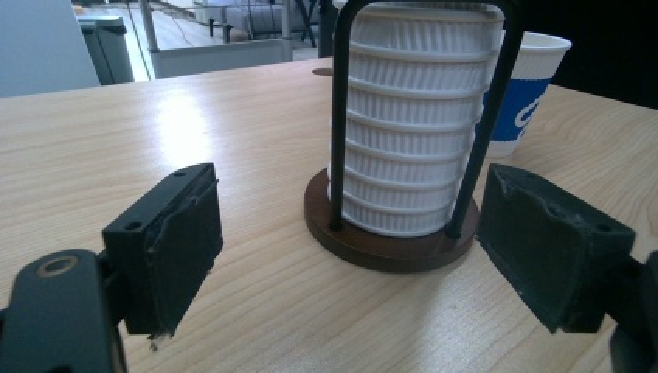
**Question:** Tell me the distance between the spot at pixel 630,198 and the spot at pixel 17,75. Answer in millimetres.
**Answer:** 1838 millimetres.

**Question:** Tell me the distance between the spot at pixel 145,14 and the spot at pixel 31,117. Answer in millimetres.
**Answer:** 1480 millimetres.

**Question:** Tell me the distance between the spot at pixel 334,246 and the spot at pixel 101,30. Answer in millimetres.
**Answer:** 2411 millimetres.

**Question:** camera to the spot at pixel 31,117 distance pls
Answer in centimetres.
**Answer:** 33.7 centimetres.

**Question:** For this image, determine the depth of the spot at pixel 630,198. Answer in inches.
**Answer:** 9.4 inches.

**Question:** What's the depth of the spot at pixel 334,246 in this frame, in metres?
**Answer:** 0.182 metres.

